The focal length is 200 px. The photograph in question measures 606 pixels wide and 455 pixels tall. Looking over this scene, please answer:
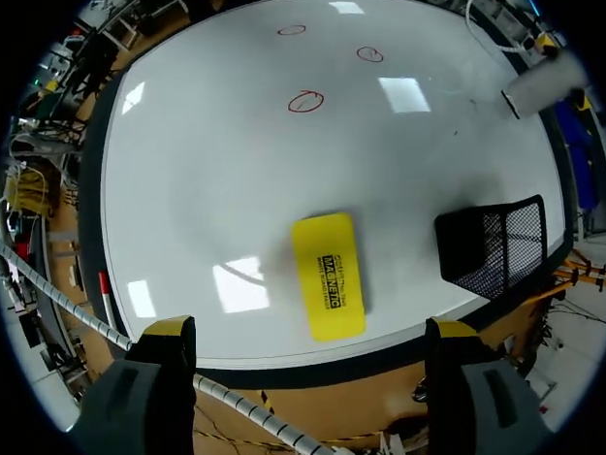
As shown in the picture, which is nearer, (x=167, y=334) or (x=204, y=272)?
(x=167, y=334)

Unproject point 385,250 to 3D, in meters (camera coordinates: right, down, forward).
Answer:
(0.078, 0.022, 0.183)

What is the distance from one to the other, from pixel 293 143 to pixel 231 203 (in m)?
0.085

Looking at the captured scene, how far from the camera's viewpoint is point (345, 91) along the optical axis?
0.185m

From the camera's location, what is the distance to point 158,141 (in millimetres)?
202

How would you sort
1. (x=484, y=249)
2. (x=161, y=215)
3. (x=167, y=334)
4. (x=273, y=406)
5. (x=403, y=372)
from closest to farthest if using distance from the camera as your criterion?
(x=167, y=334), (x=484, y=249), (x=161, y=215), (x=403, y=372), (x=273, y=406)

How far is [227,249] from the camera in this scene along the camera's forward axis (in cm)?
19.4

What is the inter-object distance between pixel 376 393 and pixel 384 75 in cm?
153.2

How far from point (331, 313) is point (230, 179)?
6.23 inches

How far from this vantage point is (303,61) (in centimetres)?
18.8

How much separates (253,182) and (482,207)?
250 millimetres

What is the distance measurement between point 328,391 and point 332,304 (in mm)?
1263

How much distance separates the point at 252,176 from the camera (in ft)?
0.629

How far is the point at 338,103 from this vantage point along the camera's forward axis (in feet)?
0.609

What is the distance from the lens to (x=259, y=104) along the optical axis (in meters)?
0.192

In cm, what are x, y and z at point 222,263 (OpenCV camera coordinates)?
(-8.2, 3.6, 19.4)

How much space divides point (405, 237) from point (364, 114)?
0.434 feet

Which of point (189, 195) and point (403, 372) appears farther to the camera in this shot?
point (403, 372)

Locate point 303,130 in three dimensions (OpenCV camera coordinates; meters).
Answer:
(0.000, -0.097, 0.188)

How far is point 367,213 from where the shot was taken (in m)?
0.184

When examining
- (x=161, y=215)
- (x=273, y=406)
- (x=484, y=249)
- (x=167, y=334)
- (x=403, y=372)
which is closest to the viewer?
(x=167, y=334)

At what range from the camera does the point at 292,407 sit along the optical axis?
3.235 feet
